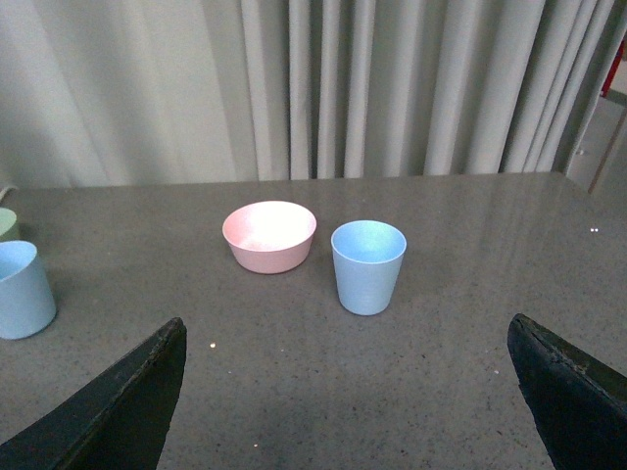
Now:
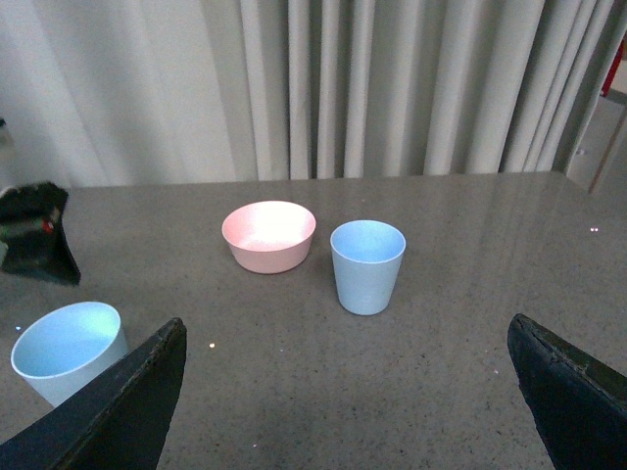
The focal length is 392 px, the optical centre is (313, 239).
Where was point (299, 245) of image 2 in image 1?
[299, 245]
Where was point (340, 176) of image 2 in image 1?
[340, 176]
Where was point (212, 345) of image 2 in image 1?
[212, 345]
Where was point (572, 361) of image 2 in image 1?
on the gripper
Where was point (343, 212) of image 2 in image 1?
[343, 213]
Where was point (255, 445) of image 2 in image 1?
[256, 444]
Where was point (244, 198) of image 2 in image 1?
[244, 198]
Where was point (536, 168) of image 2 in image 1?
[536, 169]
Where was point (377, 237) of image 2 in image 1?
[378, 237]
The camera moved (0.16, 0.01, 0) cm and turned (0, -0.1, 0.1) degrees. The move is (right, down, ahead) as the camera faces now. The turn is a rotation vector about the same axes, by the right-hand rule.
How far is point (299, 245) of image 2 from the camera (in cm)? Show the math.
Same point in image 1: (299, 245)
Lens distortion: small
Corrected for the turn = (299, 245) rotated by (0, 0.1, -0.1) degrees = (300, 245)
Shift in x = 300 - 299 = 1 px, too small to triangulate
Depth by eye ~ 47.4 cm
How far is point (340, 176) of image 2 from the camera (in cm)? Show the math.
Same point in image 1: (340, 176)
Lens distortion: small
Corrected for the turn = (340, 176) rotated by (0, 0.1, -0.1) degrees = (341, 176)
Shift in x = 341 - 340 = 1 px, too small to triangulate
Depth by eye ~ 74.7 cm
